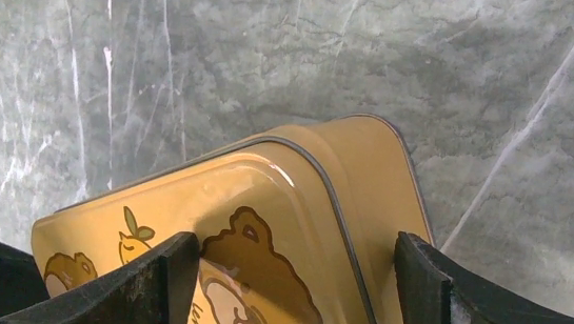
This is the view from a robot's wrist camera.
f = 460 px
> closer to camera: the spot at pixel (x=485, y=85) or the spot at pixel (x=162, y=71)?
spot at pixel (x=485, y=85)
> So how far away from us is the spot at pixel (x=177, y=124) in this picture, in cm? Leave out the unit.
25.5
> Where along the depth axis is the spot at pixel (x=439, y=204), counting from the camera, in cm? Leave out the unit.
16.7
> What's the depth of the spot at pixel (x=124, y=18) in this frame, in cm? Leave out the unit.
26.8
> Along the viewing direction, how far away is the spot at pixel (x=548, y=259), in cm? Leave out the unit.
14.6
